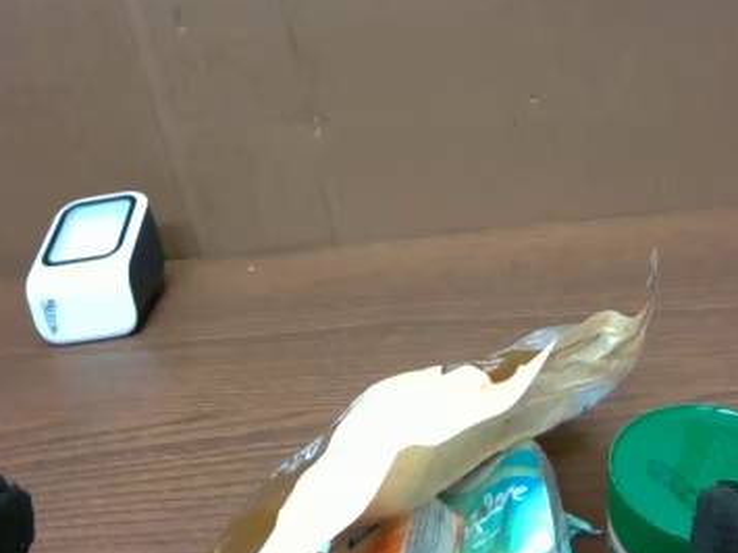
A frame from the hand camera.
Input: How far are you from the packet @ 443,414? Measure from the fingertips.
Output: 5 inches.
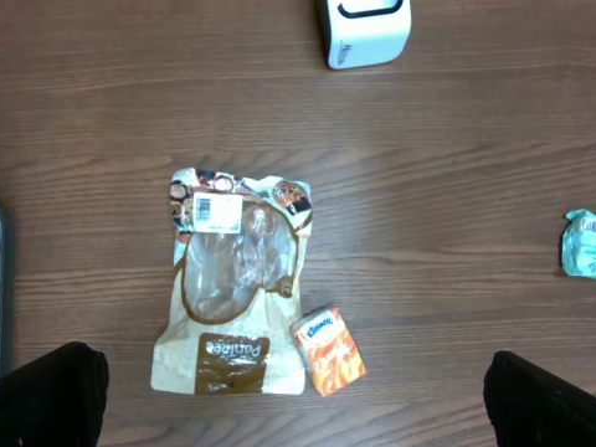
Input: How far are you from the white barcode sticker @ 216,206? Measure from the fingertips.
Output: 13 inches.
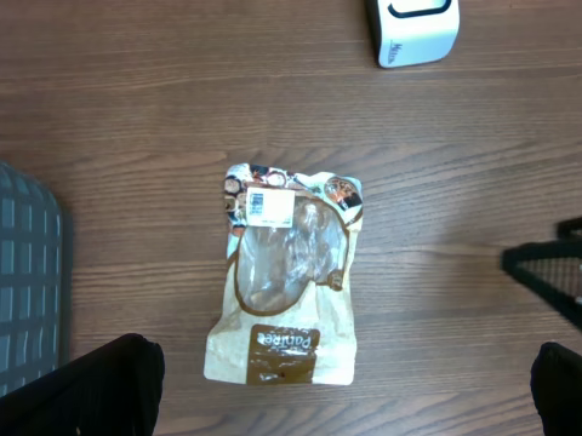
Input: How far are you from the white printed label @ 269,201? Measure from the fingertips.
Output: 13 inches.
